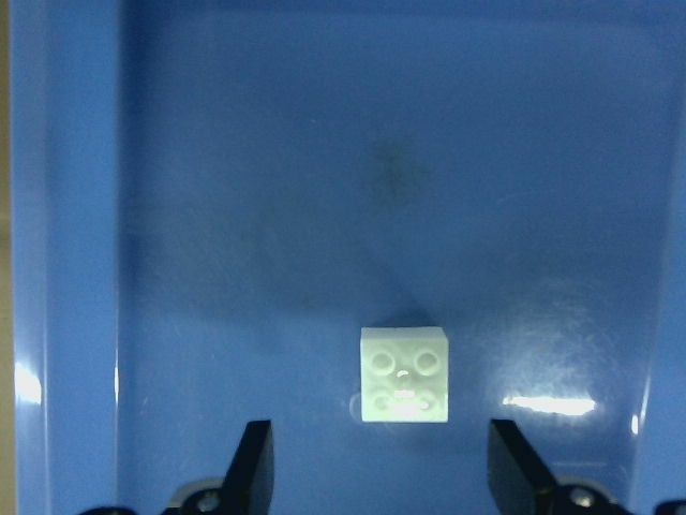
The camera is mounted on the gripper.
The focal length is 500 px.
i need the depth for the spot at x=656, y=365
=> 20.7 centimeters.
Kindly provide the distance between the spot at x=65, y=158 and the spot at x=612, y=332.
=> 23.2 centimeters.
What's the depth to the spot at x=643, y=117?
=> 19.4 centimeters.
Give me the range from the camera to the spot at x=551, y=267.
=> 20.2 centimeters.
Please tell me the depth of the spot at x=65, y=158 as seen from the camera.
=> 19.6 centimeters.
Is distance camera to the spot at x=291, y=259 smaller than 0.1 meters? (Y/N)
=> N.
